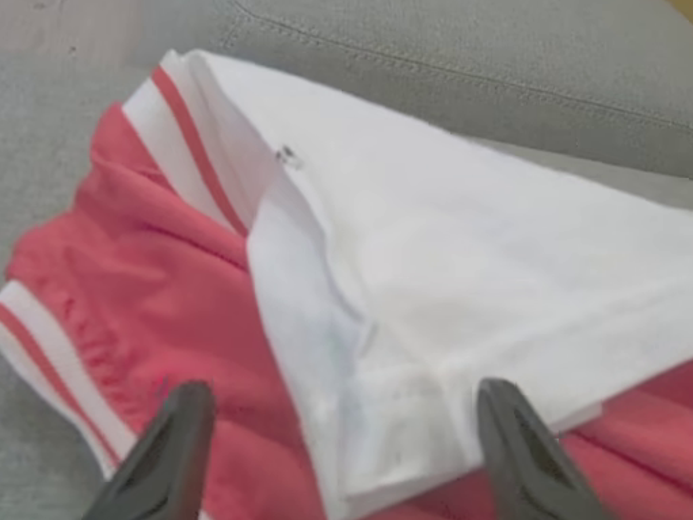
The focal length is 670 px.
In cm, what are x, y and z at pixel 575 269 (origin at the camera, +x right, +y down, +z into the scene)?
(4.2, 0.2, 12.1)

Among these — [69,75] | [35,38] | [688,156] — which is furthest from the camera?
[35,38]

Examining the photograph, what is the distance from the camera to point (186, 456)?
85 mm

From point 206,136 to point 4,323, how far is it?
0.189 feet

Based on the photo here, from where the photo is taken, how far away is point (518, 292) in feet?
0.38

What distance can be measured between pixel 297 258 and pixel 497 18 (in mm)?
436

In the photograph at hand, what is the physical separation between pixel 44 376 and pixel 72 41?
103.8cm

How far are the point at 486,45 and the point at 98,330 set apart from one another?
1.360ft

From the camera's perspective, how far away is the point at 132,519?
7.4 centimetres

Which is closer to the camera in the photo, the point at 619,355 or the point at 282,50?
the point at 619,355

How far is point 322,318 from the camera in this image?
110 mm

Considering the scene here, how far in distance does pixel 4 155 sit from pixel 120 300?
0.251 ft

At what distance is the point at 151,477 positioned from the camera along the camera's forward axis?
0.267 feet

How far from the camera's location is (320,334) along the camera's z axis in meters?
0.11

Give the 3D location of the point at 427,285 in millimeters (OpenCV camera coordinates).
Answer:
(14, 5, 115)

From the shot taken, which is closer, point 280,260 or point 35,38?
point 280,260

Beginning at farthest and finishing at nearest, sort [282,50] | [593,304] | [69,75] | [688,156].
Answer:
[688,156] > [282,50] > [69,75] > [593,304]

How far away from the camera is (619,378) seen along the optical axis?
0.11m

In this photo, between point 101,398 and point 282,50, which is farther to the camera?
point 282,50

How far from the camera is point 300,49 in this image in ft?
1.43

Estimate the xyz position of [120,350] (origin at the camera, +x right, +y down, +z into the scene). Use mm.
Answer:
(-44, 18, 126)

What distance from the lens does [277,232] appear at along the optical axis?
0.404 ft

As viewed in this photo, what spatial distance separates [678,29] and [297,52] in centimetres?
43.6
